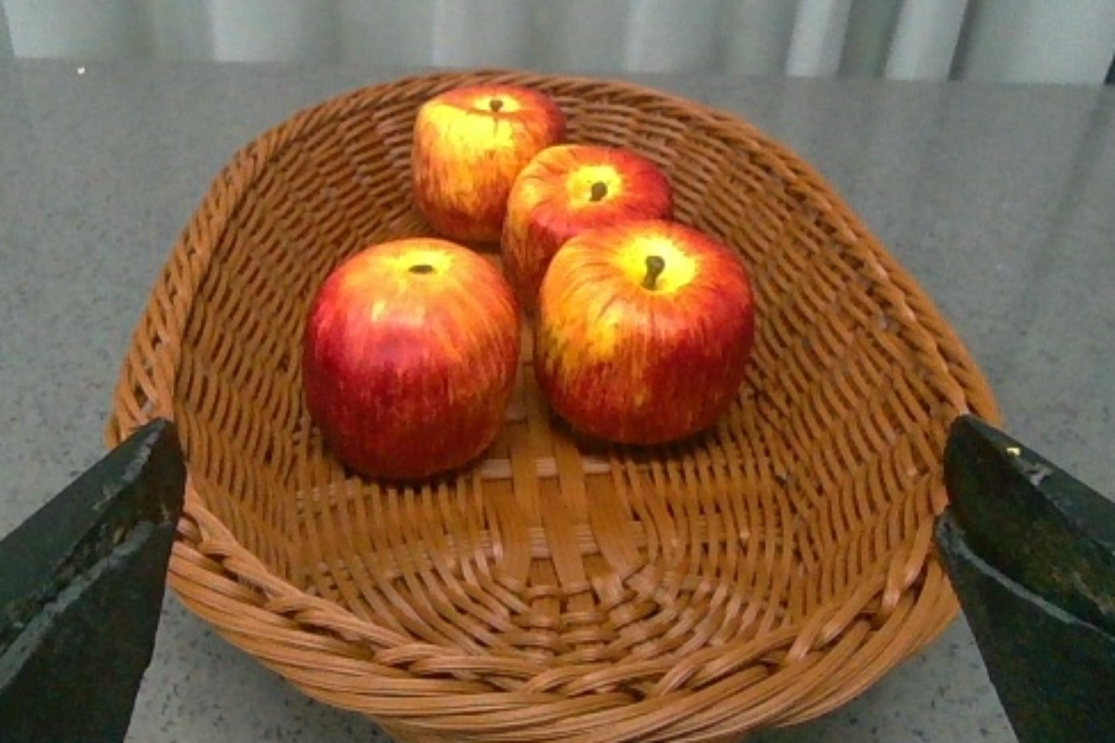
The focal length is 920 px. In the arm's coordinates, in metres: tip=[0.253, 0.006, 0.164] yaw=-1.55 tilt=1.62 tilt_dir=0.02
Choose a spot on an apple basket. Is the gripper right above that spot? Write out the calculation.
Apple basket: at (570, 604)
Going straight down, the gripper lands: below the image
Offset right in the image ≈ 0.022 m
Offset up in the image ≈ 0.095 m
Image right, in the arm's axes = (cos(yaw), sin(yaw)) = (cos(-1.55), sin(-1.55)) = (0.021, -1.000)
Image up, in the arm's axes = (-sin(yaw), cos(yaw)) = (1.000, 0.021)
Move = offset right × image right + offset up × image up = 0.022 × (0.021, -1.000) + 0.095 × (1.000, 0.021) = (0.095, -0.020) m
New position = tip + move = (0.253, 0.006) + (0.095, -0.020) = (0.348, -0.014) m
Distance to move = √(0.095² + (-0.020)²) = 0.097 m
Lined up (within 0.02 m)? 0.097 ≥ 0.02, so no
